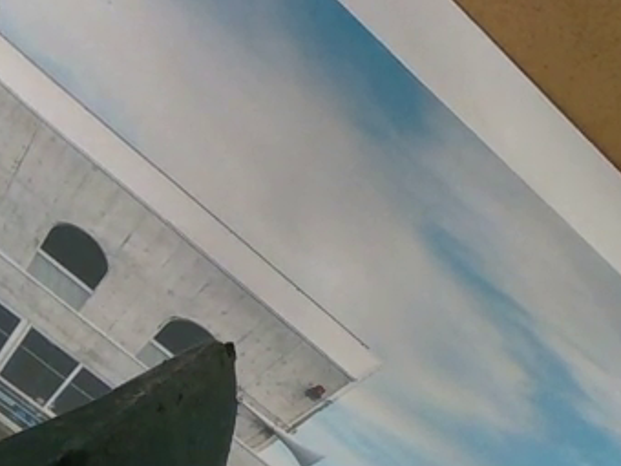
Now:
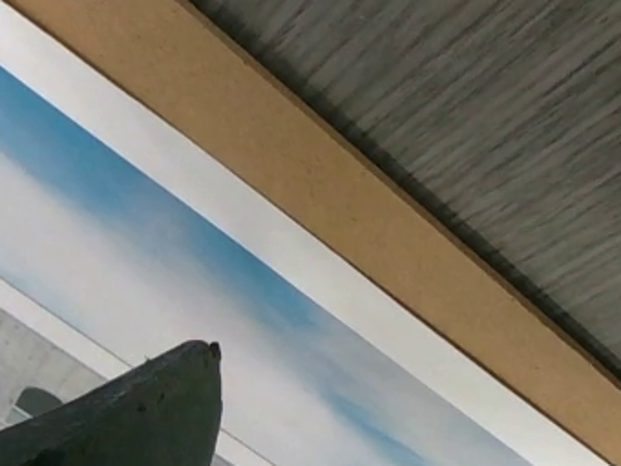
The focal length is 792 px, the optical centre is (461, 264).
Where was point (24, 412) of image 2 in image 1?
[51, 259]
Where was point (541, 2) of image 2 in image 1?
out of view
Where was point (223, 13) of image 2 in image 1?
out of view
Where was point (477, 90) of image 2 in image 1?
out of view
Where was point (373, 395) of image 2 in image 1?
[483, 229]
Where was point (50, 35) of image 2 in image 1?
out of view
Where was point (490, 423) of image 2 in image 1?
out of view
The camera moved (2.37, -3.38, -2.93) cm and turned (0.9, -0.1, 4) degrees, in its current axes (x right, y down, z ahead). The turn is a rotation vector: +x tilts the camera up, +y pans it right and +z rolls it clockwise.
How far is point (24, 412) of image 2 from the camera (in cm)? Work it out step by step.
In image 1: (51, 259)
Lens distortion: small
With the camera's turn undone = (51, 259) rotated by (-0.9, 0.1, -4) degrees = (54, 300)
Disparity in y = 300 - 412 = -112 px
Pixels from centre = 300 - 264 = 36 px
Depth = (focal length · move down - pixels from centre · move ahead) / disparity = (792 · (-3.38) - 36 · (-2.93)) / (-112) = (-2676.96 - (-105.48)) / (-112) = -2571.48 / (-112) = 23.0 cm
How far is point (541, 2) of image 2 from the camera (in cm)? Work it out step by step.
In image 1: out of view, so can't triangulate
Depth by eye ≈ 11.6 cm
